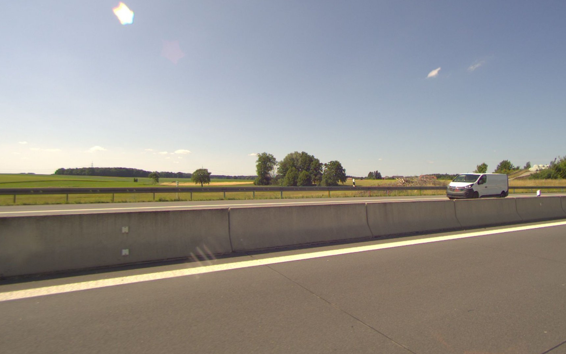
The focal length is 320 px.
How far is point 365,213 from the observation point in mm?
7878

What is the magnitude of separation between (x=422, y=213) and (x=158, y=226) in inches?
269

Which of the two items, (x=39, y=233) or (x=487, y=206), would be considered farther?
(x=487, y=206)

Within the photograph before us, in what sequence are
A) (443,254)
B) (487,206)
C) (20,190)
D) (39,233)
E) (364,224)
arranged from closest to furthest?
(39,233) → (443,254) → (364,224) → (487,206) → (20,190)

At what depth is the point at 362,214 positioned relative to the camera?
7821mm

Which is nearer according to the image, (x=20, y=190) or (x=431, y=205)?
(x=431, y=205)

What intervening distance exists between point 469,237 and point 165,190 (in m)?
15.6

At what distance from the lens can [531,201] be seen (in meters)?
11.9

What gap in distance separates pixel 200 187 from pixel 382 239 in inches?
554

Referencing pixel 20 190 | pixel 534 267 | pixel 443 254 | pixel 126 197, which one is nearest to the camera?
pixel 534 267

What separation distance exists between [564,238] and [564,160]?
86.0 metres

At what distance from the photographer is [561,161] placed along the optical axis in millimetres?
72081

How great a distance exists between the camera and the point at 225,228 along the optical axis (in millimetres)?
6164

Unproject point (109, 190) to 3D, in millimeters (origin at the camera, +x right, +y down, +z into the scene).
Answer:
(-8974, 672, 16986)

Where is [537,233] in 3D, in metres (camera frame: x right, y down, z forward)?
(6.58, 1.40, 8.18)

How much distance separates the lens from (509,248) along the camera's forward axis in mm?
6553

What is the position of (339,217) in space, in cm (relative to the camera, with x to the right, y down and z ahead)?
(131, 90, 750)

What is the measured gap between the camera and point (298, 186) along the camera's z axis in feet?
74.2

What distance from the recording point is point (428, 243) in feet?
23.3

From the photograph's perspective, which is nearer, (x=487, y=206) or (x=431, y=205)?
(x=431, y=205)

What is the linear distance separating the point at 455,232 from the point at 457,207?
191 cm

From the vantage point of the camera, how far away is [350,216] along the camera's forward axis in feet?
25.1

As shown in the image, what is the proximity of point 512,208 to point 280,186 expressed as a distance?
13.5m
